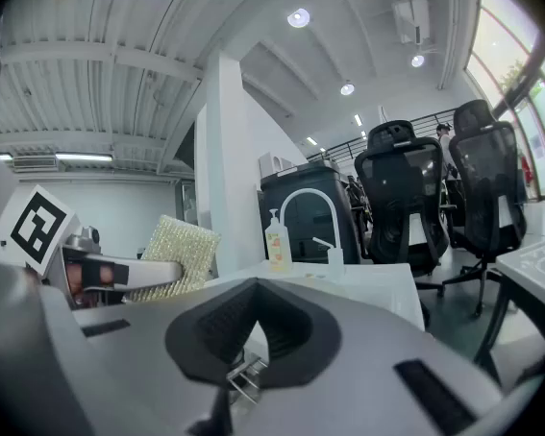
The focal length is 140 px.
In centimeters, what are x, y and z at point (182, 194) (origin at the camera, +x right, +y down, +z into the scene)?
(-164.1, -41.7, 234.0)

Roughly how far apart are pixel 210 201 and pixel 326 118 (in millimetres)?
5858

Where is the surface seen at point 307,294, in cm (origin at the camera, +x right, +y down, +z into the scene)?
(2.2, 4.9, 8.6)

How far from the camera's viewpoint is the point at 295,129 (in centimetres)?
544.3

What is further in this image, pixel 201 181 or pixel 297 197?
pixel 201 181

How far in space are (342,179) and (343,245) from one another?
0.392 meters

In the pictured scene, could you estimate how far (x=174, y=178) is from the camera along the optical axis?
10.035 feet

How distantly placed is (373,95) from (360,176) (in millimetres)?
5731

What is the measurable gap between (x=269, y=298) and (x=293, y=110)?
6.611m

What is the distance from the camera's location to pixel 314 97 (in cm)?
442.8

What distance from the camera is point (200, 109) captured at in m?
1.515

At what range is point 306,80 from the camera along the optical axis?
11.831 ft

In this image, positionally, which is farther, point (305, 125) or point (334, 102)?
point (305, 125)

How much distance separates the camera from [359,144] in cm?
466.3

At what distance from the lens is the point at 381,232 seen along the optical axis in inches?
29.08

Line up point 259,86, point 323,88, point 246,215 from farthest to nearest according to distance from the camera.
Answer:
point 323,88
point 259,86
point 246,215

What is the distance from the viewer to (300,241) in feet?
2.798

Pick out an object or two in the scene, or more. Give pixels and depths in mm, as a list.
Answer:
- scrubber (178, 252): 161 mm
